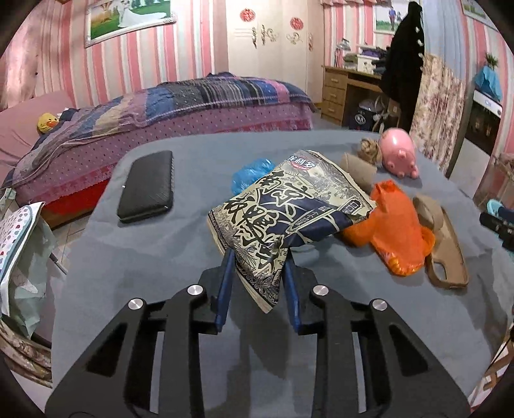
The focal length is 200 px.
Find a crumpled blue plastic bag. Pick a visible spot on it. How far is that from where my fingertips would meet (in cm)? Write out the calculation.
Where the fingertips would meet: at (256, 256), depth ~ 13.1 cm
Crumpled blue plastic bag: at (249, 175), depth ~ 21.3 cm
Ahead = object depth - fingertip depth = 21.3 - 13.1 = 8.2 cm
Right of the fingertips ~ -0.8 cm
Down from the fingertips ~ -6.6 cm
Straight-line distance = sqrt(ahead**2 + right**2 + down**2) = sqrt(8.2**2 + (-0.8)**2 + (-6.6)**2) = 10.6 cm
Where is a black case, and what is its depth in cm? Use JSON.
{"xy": [148, 186], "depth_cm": 24.6}
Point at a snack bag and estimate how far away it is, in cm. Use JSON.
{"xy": [285, 219], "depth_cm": 12.0}
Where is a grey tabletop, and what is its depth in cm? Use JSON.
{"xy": [144, 257], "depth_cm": 17.6}
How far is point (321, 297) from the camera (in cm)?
6.9
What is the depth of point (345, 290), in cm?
15.1
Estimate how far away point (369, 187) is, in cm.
24.1
